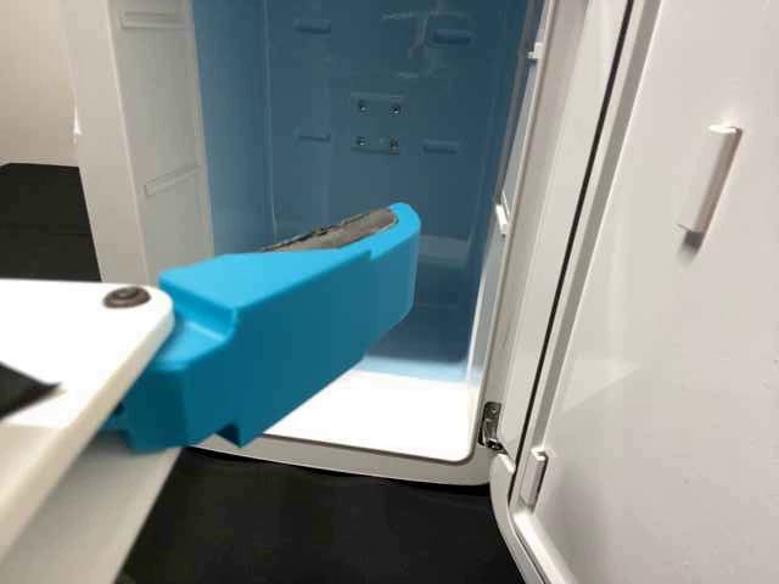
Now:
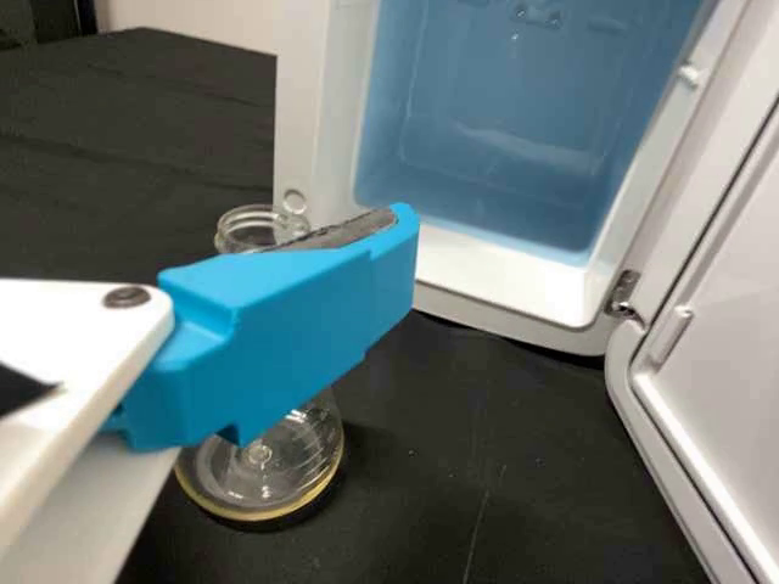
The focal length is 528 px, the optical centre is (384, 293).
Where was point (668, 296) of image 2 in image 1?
[524, 433]
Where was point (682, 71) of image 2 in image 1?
[497, 210]
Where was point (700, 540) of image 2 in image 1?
out of view
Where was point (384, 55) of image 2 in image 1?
[228, 206]
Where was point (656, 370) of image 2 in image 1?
[531, 510]
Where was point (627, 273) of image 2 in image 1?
[490, 404]
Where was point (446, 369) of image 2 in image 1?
[331, 537]
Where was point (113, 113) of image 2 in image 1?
out of view
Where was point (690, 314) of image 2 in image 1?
[545, 457]
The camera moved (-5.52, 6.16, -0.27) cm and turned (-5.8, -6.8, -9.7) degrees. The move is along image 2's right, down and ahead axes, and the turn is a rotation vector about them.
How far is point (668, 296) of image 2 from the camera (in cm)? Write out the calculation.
Same point in image 1: (524, 433)
Lens distortion: small
With the camera's turn undone = (524, 433) rotated by (5.8, 6.8, 9.7) degrees = (567, 408)
Shift in y = 408 - 296 = 112 px
Pixels from centre = 408 - 293 = 115 px
Depth = (focal length * move down - pixels from centre * move ahead) / shift = (528 * 6.16 - 115 * (-0.27)) / 112 = (3252.48 - (-31.05)) / 112 = 3283.53 / 112 = 29.3 cm
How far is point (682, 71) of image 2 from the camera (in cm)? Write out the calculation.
Same point in image 1: (497, 210)
Lens distortion: small
With the camera's turn undone = (497, 210) rotated by (5.8, 6.8, 9.7) degrees = (585, 177)
Shift in y = 177 - 71 = 106 px
Pixels from centre = 177 - 293 = -116 px
Depth = (focal length * move down - pixels from centre * move ahead) / shift = (528 * 6.16 - (-116) * (-0.27)) / 106 = (3252.48 - 31.32) / 106 = 3221.16 / 106 = 30.4 cm
